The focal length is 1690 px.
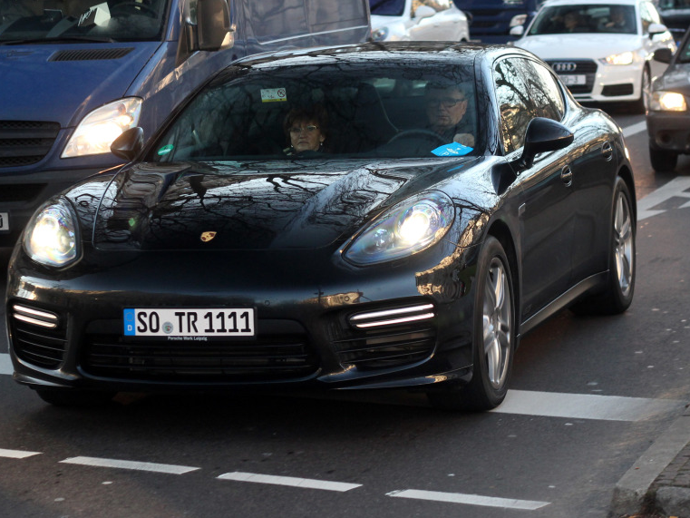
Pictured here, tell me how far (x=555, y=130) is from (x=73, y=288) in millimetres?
2226

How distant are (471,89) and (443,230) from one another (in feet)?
4.01

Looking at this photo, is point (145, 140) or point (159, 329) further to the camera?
point (145, 140)

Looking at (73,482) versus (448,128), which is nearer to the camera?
(73,482)

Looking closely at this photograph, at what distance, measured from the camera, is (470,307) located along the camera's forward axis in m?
6.28

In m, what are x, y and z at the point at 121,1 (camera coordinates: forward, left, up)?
(10.53, 1.40, 1.61)

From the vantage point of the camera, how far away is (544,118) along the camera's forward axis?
7.53 m

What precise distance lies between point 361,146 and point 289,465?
5.54 ft

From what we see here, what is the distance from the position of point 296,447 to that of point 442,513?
3.18 feet

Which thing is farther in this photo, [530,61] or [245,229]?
[530,61]

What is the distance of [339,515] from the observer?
529cm

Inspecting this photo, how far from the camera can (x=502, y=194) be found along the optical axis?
268 inches

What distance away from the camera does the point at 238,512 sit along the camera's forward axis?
17.5 feet

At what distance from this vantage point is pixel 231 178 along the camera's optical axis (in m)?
6.77

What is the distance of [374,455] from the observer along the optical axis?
6020 mm

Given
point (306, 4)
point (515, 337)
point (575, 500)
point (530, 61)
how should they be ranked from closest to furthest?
point (575, 500)
point (515, 337)
point (530, 61)
point (306, 4)

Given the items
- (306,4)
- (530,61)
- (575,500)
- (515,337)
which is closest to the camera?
(575,500)

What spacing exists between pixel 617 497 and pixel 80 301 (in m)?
2.10

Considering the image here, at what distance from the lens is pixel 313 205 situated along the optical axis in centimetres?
635

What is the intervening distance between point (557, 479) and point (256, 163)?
6.64 feet

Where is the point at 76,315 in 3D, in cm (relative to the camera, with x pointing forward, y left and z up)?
(618, 98, -21)

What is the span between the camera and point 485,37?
28.7 m

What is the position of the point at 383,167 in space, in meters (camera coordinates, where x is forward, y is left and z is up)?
(6.83, -0.15, 0.37)
